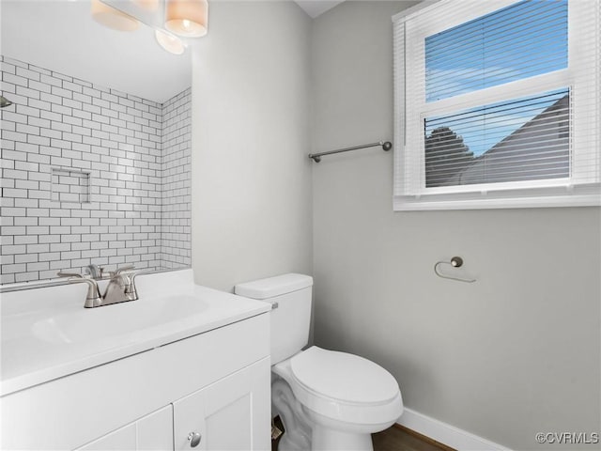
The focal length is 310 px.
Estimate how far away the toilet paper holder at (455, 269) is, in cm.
147.0
